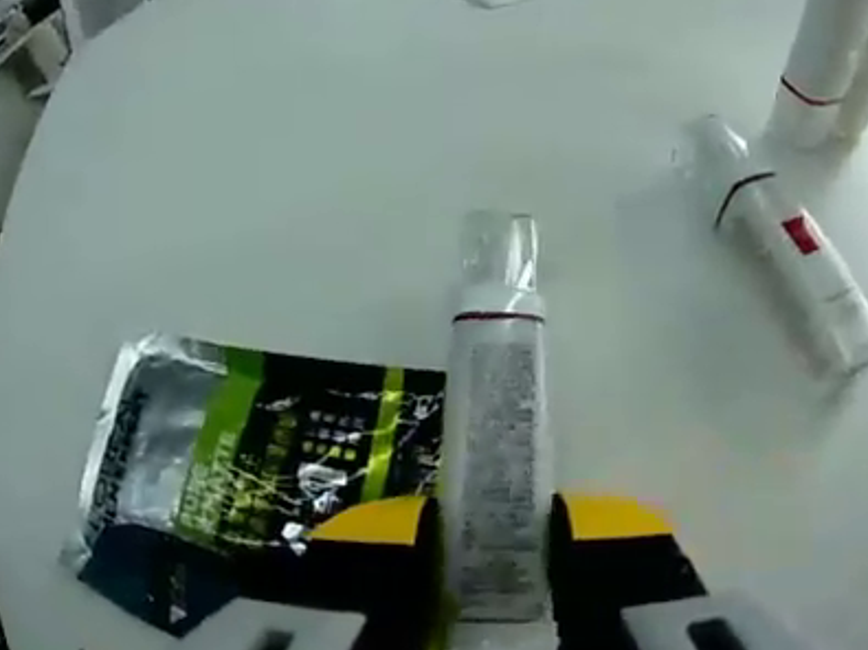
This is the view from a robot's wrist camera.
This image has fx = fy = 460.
Planning a pinch grasp on the white tube at (497, 455): how wide is it (inches)?
=> Just about 1 in.
Need the farther of the red label at (796, 229) and the white tube at (497, 455) from the camera.
=> The farther one is the red label.
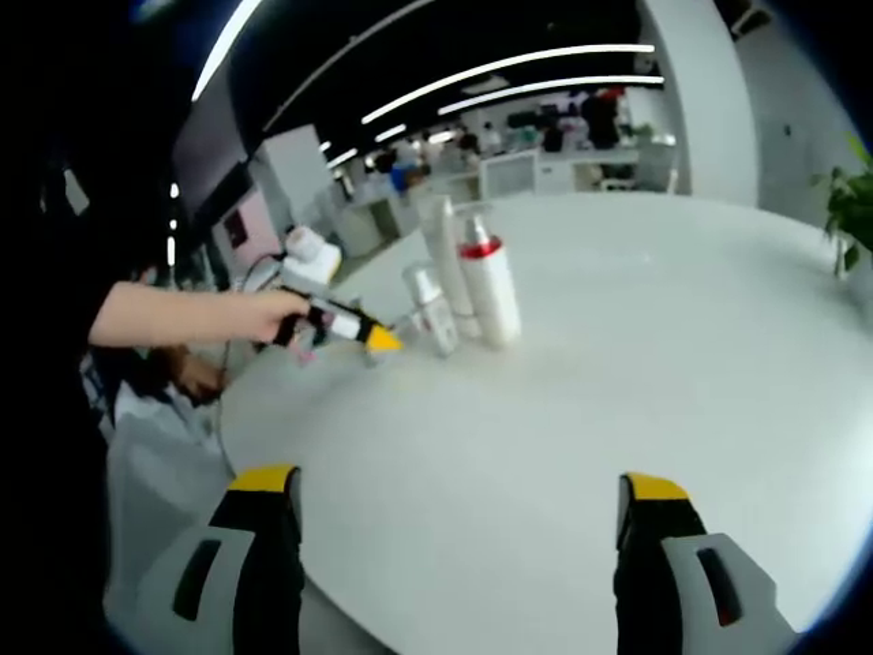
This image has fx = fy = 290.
Planning a pinch grasp on the white bottle at (486, 272): how wide is it (inches)?
=> Just about 2 in.
